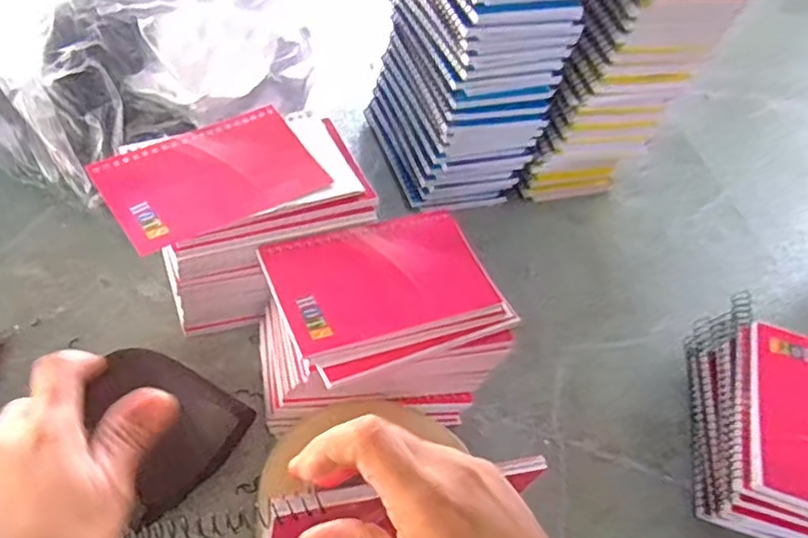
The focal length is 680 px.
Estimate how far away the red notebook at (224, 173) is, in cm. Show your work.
Edges: (111, 213), (306, 148)
Actual span ≈ 12.6 cm
Span in pixels = √((306 - 111)² + (213 - 148)²) = 206 px
Depth = focal length · actual span / span in pixels = 680 · 12.6 / 206 = 41.6 cm
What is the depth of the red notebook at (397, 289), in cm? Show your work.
Edges: (280, 310), (479, 259)
Actual span ≈ 12.4 cm
Span in pixels = √((479 - 280)² + (310 - 259)²) = 205 px
Depth = focal length · actual span / span in pixels = 680 · 12.4 / 205 = 41.1 cm
